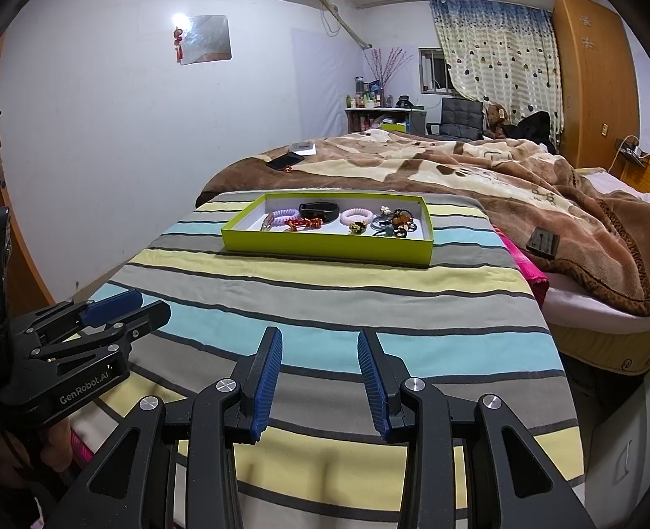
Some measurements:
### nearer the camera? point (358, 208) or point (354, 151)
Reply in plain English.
I'd say point (358, 208).

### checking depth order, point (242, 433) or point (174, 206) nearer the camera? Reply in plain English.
Point (242, 433), it seems.

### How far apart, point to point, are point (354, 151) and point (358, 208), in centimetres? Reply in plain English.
Around 82.0 cm, point to point.

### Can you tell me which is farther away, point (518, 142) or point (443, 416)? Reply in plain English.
Point (518, 142) is the more distant one.

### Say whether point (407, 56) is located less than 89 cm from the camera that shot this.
no

